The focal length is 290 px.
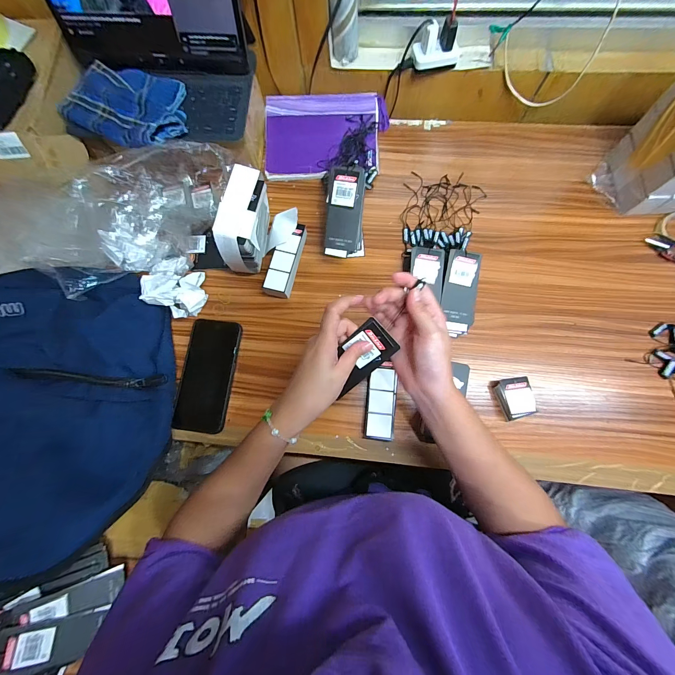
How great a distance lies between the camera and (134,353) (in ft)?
1.391

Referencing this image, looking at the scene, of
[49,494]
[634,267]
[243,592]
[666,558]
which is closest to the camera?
[243,592]

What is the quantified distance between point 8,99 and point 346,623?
74.4cm

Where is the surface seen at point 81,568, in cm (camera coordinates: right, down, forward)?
(-33.7, 30.4, 38.7)

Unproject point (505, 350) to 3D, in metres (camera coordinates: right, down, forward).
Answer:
(0.262, 0.021, 0.460)

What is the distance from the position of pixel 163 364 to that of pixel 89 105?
0.388 m

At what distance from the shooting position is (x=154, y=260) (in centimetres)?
46.9

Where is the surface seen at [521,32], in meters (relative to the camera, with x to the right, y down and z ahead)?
(0.299, -0.494, 0.477)

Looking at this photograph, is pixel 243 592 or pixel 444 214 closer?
pixel 243 592

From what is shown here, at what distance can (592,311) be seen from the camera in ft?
1.548

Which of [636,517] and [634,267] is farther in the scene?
[636,517]

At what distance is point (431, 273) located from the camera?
17.80 inches

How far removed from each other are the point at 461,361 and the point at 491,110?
0.475 m

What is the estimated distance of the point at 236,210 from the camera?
414 millimetres

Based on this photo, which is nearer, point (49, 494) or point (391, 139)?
point (49, 494)

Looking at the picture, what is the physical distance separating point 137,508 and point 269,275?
39.0 centimetres

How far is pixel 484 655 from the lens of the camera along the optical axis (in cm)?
16.3

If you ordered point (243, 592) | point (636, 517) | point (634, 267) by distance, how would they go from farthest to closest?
1. point (636, 517)
2. point (634, 267)
3. point (243, 592)

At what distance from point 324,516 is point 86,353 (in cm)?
38.9

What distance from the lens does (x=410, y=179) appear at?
529mm

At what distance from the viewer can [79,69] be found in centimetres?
45.5

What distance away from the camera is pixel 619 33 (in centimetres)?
48.9

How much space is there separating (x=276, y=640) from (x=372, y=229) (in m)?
0.509
